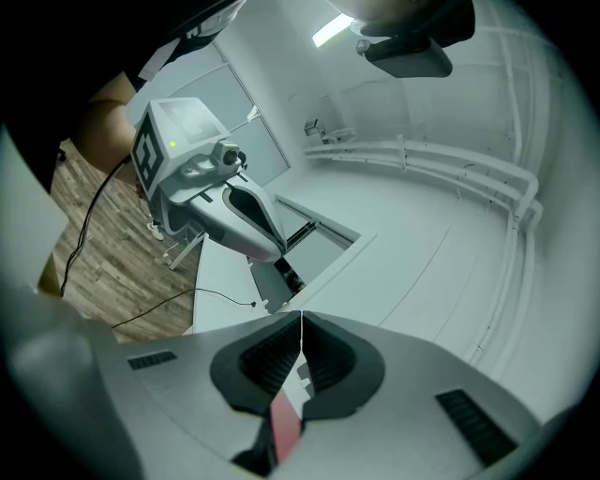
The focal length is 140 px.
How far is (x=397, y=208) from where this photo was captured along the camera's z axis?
46.54 inches

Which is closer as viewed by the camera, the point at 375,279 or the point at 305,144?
the point at 375,279

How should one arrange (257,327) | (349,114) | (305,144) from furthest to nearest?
(305,144) → (349,114) → (257,327)

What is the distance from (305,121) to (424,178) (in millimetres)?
2289

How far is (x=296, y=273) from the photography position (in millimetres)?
1415

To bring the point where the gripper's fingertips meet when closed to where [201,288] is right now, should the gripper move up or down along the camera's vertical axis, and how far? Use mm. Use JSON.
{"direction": "down", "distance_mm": 183}

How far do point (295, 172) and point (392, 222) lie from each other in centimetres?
209.5

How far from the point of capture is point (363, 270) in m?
0.979

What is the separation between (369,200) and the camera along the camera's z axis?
1.410m

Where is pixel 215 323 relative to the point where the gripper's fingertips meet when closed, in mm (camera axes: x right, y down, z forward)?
(-359, 304, 382)

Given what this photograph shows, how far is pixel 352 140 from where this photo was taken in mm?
1842

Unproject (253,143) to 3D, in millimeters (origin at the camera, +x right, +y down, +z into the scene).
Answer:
(-866, -1688, 2172)

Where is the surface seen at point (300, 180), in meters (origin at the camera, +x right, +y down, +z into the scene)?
(-0.037, -1.075, 2.493)

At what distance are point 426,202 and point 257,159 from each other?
2572mm

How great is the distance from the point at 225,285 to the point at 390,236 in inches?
49.29

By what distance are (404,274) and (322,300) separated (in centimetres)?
59.4

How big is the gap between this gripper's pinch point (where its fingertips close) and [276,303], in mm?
991

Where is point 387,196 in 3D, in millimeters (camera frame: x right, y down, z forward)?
(899, -450, 1338)

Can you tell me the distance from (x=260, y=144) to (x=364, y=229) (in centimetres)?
229.7

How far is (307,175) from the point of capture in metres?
2.499

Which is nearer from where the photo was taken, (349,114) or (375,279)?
(375,279)

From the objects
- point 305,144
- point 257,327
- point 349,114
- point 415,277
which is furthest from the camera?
point 305,144

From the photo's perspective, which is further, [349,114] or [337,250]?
[349,114]

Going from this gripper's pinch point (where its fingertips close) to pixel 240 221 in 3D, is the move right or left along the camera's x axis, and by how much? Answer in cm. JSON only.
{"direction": "left", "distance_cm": 5.0}

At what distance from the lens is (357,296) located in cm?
88.1

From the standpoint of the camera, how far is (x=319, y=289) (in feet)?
3.342

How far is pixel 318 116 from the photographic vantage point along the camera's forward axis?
2.230 m
